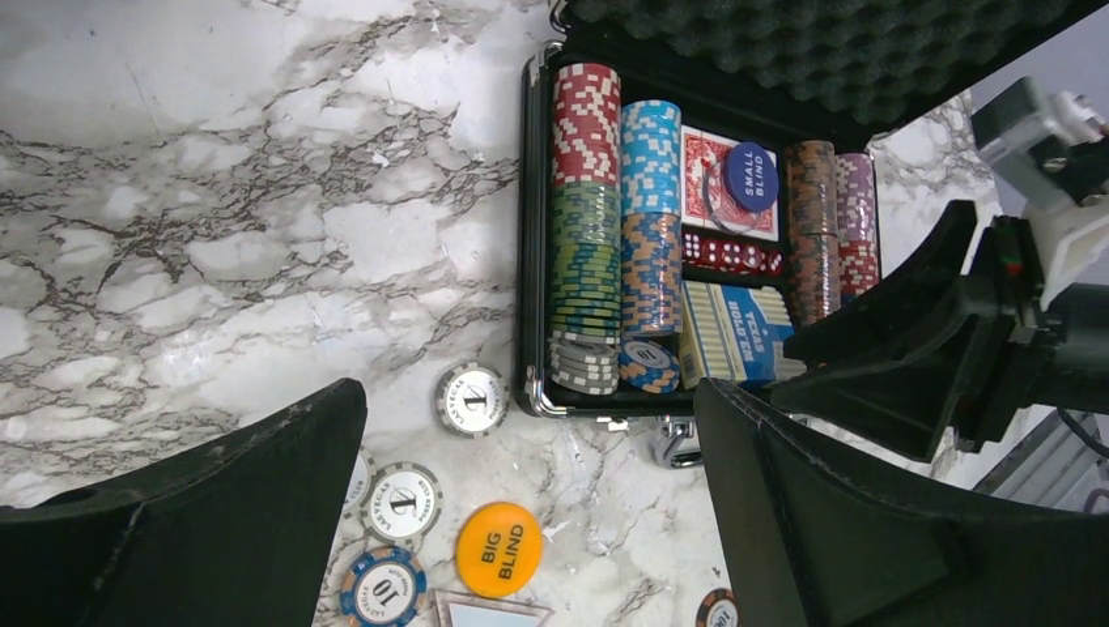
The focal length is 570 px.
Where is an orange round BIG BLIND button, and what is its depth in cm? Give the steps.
Position in the image: (498, 554)
Edges: (457, 549), (542, 549)
Apparent size = 542 - 457 = 85 px
Actual size ~ 4.8 cm
Depth = focal length * actual size / apparent size = 570 * 4.8 / 85 = 32.2 cm
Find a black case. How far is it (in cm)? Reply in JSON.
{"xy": [784, 72], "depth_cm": 37.3}
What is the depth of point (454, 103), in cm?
31.7
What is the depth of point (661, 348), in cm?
34.1
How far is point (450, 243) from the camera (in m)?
0.308
